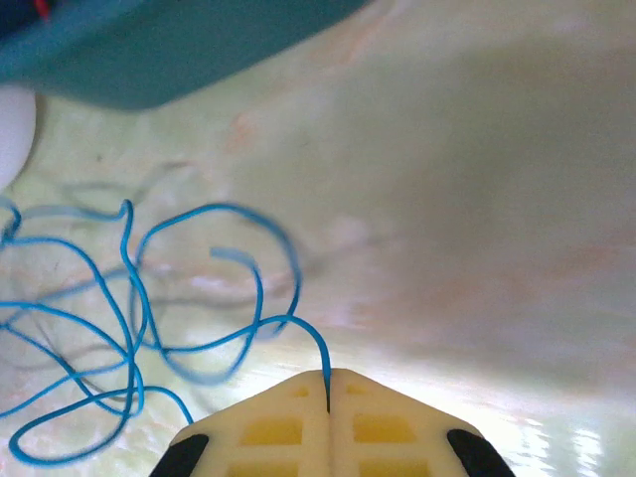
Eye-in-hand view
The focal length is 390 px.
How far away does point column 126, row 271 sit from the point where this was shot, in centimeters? 15.8 cm.
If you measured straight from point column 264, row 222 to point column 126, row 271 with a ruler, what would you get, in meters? 0.066 m.
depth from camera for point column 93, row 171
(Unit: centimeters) 16.1 cm.
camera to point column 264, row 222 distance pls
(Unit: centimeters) 13.9 cm.
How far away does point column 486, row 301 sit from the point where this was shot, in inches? 4.7 in.
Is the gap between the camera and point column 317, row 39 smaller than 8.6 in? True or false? True.
